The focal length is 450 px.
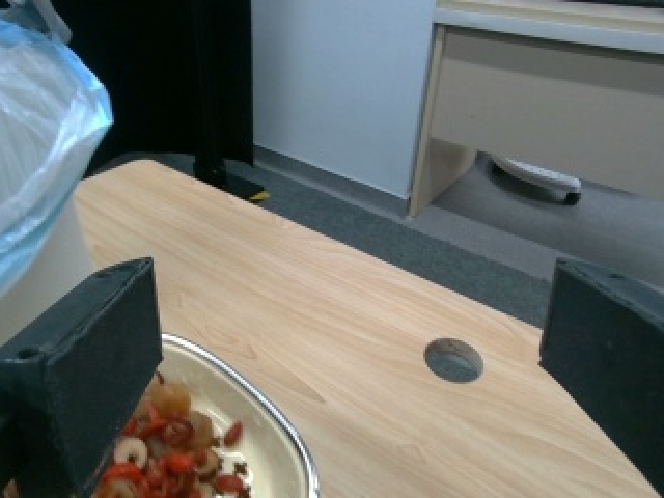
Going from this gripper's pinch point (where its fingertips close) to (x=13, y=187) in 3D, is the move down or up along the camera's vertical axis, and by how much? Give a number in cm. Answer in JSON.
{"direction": "up", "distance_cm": 3.7}

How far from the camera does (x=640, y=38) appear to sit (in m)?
1.068

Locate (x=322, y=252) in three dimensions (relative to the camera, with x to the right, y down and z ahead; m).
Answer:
(-0.011, 0.004, 0.510)

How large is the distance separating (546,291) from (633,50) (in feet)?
2.224

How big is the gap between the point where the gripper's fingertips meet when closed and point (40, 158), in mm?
194

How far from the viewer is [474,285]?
141.0cm

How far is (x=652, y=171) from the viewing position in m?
1.221

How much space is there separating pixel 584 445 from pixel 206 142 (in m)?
1.607

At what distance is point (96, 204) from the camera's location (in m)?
0.577

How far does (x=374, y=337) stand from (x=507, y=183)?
1.768 metres

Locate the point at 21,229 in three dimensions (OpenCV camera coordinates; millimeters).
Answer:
(-160, -10, 225)

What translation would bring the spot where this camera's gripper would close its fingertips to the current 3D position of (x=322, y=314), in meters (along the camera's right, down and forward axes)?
(-0.013, 0.056, 0.317)

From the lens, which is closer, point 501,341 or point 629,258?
point 501,341

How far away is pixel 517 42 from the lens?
1247mm

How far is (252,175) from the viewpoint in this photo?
6.408ft

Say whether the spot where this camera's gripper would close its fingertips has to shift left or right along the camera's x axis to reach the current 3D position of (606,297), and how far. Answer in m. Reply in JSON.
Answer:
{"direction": "right", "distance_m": 0.043}

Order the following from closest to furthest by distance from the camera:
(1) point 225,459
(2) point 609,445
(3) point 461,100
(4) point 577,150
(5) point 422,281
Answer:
(1) point 225,459 → (2) point 609,445 → (5) point 422,281 → (4) point 577,150 → (3) point 461,100

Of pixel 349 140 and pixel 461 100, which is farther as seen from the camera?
pixel 349 140

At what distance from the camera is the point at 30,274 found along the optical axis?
0.276 metres

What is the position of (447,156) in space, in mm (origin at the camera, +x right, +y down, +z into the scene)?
(448, -361, 1783)

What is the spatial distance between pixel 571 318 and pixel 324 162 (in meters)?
1.781

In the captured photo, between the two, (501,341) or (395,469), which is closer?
(395,469)

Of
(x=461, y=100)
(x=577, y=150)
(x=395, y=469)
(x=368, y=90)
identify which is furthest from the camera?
(x=368, y=90)

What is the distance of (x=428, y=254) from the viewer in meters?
1.535

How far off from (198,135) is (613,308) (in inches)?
69.46

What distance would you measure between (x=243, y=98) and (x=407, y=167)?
0.669m

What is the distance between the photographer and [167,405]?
0.208m
